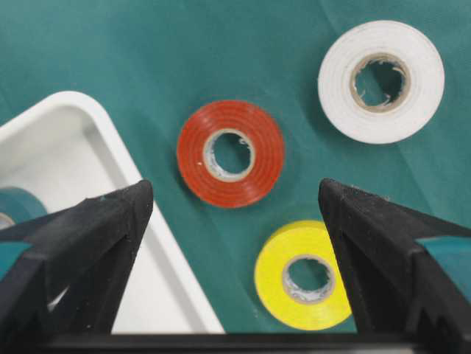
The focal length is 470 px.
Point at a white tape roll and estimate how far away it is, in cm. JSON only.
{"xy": [393, 42], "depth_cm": 28.7}
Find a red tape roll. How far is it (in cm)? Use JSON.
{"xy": [224, 189], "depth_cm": 32.5}
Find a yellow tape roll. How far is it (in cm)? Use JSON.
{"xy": [314, 310], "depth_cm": 32.5}
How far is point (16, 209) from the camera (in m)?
0.356
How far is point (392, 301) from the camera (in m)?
0.124
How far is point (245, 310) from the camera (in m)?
0.355
